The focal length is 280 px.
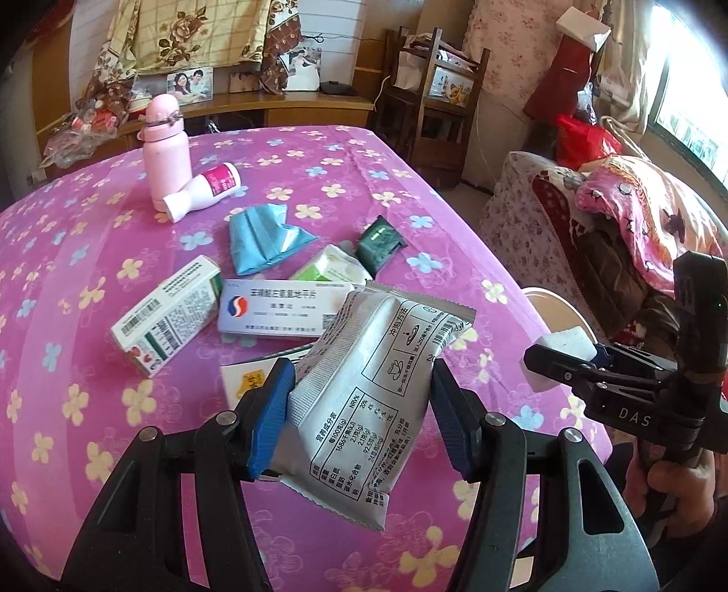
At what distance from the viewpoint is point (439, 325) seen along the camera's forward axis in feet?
0.39

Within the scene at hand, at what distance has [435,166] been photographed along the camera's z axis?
1373 mm

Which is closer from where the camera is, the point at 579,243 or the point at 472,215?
the point at 579,243

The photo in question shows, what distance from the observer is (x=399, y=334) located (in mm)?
119

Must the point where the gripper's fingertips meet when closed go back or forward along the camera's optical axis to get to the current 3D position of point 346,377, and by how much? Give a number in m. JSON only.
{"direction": "back", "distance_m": 0.023}

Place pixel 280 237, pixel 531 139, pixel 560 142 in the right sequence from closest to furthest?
1. pixel 280 237
2. pixel 560 142
3. pixel 531 139

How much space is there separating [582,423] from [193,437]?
0.34 metres

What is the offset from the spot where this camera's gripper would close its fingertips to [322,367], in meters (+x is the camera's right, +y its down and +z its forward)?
(-0.015, -0.007, -0.020)

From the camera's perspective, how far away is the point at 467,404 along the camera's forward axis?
80 millimetres

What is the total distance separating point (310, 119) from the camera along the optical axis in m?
1.18

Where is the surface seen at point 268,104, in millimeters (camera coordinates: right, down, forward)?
(-436, -914, 1044)

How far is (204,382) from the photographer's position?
192 millimetres

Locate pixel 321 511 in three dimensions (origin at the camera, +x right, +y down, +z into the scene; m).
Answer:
(-0.026, 0.145, 0.148)

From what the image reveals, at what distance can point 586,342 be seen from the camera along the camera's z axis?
0.17 metres

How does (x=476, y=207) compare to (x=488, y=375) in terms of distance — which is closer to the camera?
(x=488, y=375)

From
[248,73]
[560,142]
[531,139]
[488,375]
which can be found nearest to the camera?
[488,375]

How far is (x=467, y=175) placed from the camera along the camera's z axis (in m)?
1.56

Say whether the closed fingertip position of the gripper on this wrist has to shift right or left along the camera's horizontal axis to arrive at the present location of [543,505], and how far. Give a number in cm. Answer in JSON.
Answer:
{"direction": "right", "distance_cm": 5.1}

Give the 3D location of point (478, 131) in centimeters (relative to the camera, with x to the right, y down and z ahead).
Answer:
(69.9, -98.6, 134.3)

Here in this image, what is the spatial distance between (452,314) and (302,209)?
297mm

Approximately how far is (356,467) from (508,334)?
0.833 ft

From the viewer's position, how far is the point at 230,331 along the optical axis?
8.21 inches

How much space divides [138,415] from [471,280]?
0.38 meters

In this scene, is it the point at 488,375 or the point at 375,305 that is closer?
the point at 375,305

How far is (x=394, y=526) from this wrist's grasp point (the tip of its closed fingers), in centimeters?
12.8

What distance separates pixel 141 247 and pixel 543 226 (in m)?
1.00

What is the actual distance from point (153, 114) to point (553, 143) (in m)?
1.71
